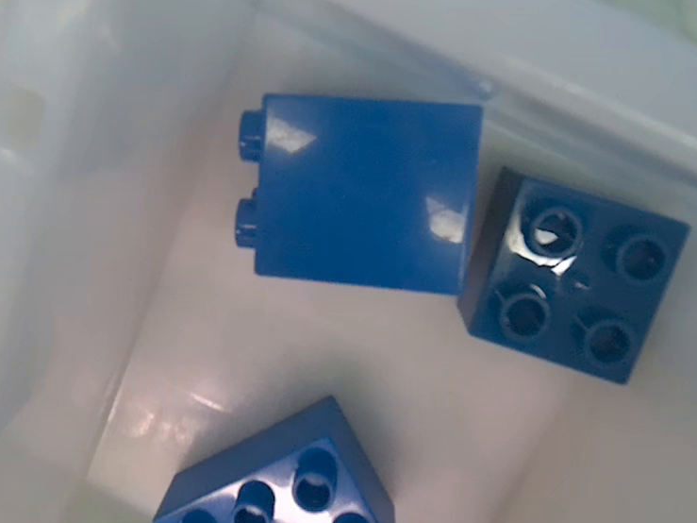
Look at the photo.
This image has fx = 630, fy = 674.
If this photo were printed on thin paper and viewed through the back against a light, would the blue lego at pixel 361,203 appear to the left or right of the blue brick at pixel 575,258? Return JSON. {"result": "right"}
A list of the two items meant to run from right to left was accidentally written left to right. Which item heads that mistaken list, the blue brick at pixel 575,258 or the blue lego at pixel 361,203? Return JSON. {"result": "the blue lego"}
